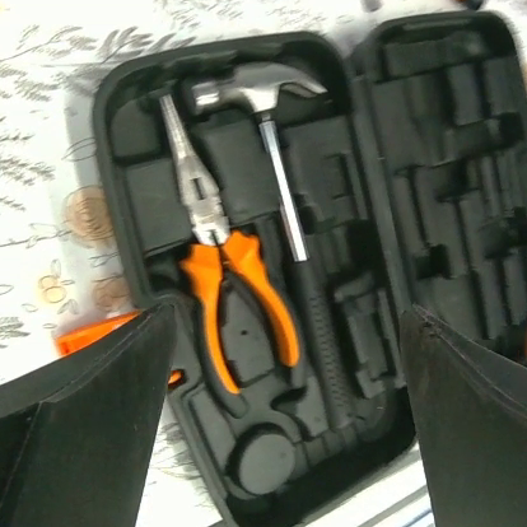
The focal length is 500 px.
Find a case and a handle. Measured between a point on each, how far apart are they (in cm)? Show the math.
Case: pixel (415, 183), depth ≈ 30.9 cm
Handle: pixel (242, 248), depth ≈ 24.7 cm
Difference across the image ≈ 10.9 cm
Depth difference = 30.9 - 24.7 = 6.2 cm
Distance = √(difference across the image² + depth difference²) = √(10.9² + 6.2²) = 12.5 cm
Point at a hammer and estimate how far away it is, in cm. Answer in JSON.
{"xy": [253, 85], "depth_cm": 24.8}
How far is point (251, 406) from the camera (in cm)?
27.1
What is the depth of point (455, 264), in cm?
32.9
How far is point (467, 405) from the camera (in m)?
0.09
